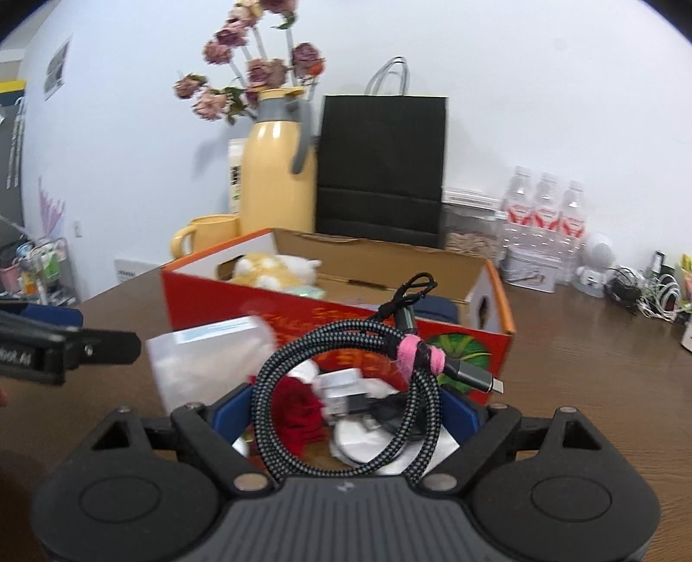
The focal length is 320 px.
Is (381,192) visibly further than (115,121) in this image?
No

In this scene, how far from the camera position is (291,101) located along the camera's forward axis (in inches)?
17.71

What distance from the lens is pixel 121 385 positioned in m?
0.227

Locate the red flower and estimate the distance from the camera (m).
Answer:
[299,410], 0.191 m

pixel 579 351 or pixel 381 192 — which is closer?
pixel 579 351

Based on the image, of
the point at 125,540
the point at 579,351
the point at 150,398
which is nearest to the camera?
the point at 125,540

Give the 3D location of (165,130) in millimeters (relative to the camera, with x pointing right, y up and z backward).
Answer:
(-581, 584, -793)

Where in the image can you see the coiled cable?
(346, 389)

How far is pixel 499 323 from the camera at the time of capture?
235 millimetres

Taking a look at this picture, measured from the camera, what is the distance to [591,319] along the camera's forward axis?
420mm

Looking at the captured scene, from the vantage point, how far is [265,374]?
0.132 meters

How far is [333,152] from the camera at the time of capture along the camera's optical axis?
582mm

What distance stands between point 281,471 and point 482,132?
0.699 metres

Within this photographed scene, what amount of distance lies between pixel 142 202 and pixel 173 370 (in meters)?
1.066

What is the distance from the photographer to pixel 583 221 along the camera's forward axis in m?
0.506

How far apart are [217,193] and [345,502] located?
928 mm

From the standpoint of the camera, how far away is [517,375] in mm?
280

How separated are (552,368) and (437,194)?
37.2 cm

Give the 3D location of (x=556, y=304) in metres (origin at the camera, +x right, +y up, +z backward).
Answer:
(0.358, 0.013, -0.464)
